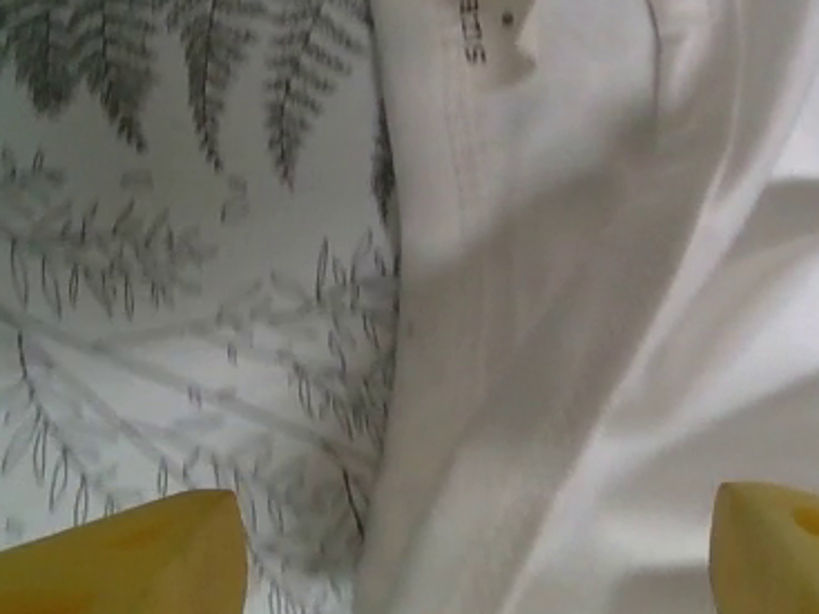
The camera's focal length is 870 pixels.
### To shove the white t-shirt located at (804, 210) toward the middle of the image, which side of it do you press on, right or left?
right

### Assuming x increases rightward, does the white t-shirt located at (804, 210) have a smaller x-coordinate than the image's centre pixel?
no

